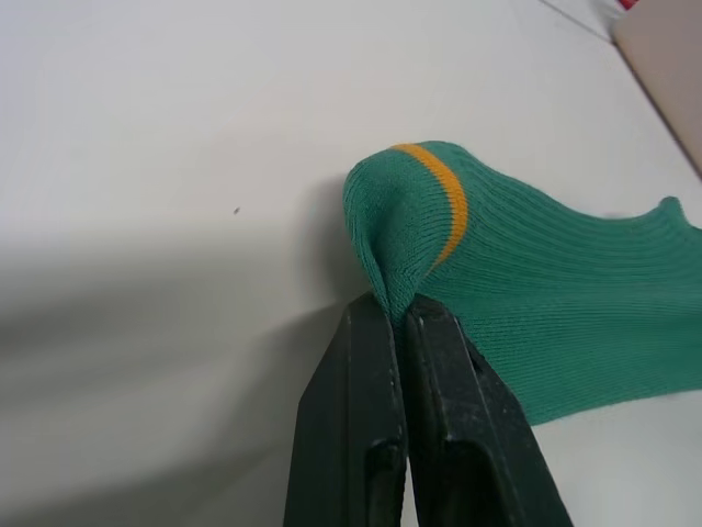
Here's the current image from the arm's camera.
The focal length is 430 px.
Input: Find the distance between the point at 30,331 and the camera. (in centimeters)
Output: About 8 cm.
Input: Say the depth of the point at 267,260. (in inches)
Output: About 4 in.
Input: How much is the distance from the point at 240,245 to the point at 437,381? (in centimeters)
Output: Straight line: 6 cm.
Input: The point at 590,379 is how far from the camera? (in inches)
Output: Around 5 in.
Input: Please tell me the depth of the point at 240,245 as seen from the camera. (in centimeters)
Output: About 10 cm from the camera.
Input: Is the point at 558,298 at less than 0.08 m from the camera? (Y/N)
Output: N
